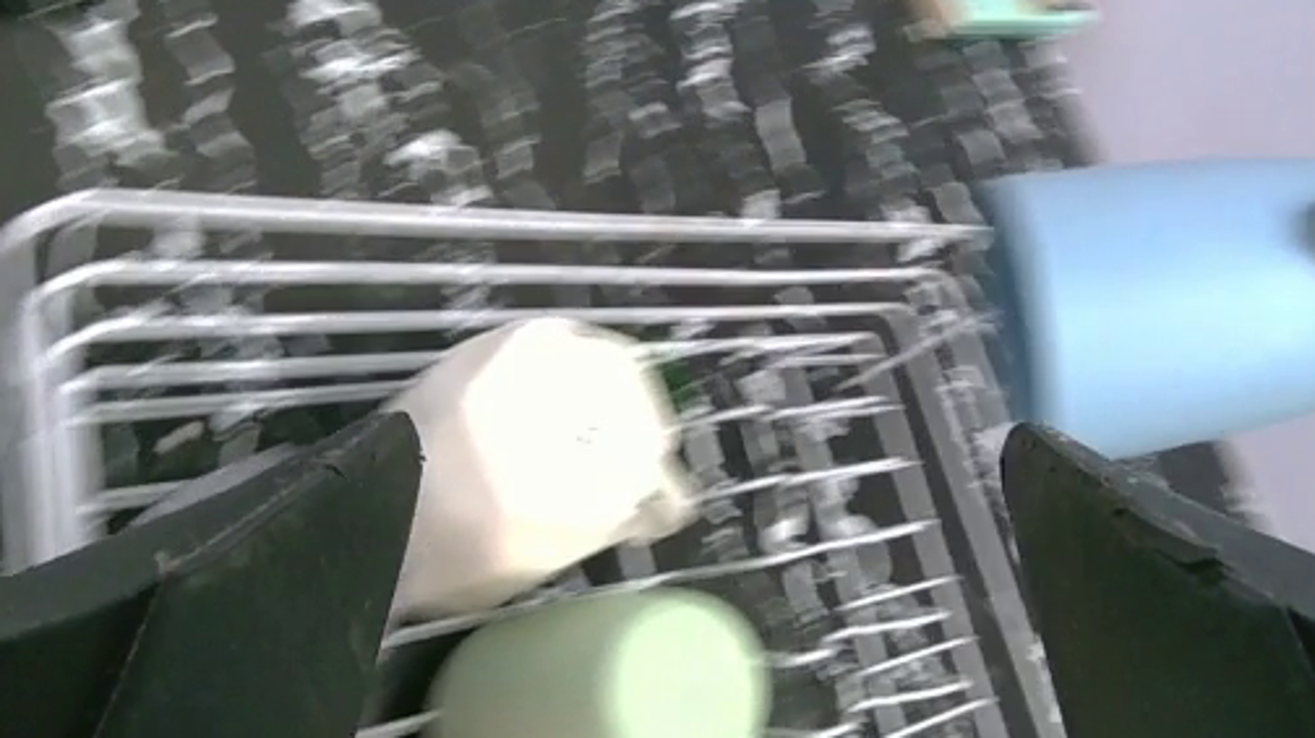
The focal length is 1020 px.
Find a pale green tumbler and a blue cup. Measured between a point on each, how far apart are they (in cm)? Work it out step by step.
Pale green tumbler: at (593, 710), depth ≈ 27.2 cm
Blue cup: at (1178, 306), depth ≈ 22.6 cm
Gap in the image plane ≈ 17.4 cm
Depth gap = 27.2 - 22.6 = 4.6 cm
Total distance = sqrt(gap in the image plane^2 + depth gap^2) = sqrt(17.4^2 + 4.6^2) = 18.0 cm
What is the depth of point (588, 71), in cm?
55.2
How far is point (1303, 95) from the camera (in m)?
0.777
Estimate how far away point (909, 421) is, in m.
0.577
